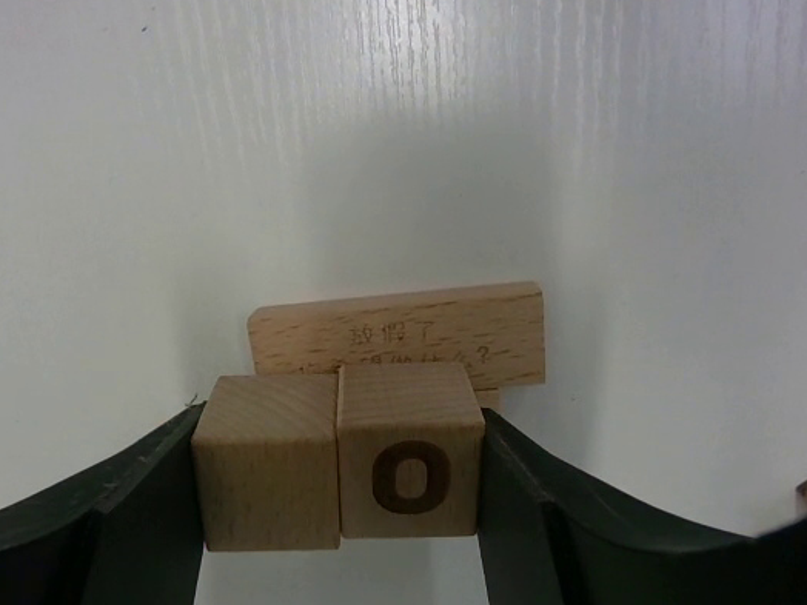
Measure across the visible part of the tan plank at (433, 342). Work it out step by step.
Physical span: about 7.4 cm
Edge pixels: (254, 359), (542, 332)
Apparent span = sqrt((542 - 254)^2 + (359 - 332)^2) = 289 px
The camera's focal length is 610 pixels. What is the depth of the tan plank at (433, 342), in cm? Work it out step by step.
Depth = focal length * physical span / apparent span = 610 * 7.4 / 289 = 15.6 cm
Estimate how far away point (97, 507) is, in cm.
8.5
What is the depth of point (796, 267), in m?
0.152
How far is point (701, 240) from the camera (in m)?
0.152
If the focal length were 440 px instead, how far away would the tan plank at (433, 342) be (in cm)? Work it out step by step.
Depth = focal length * physical span / apparent span = 440 * 7.4 / 289 = 11.3 cm
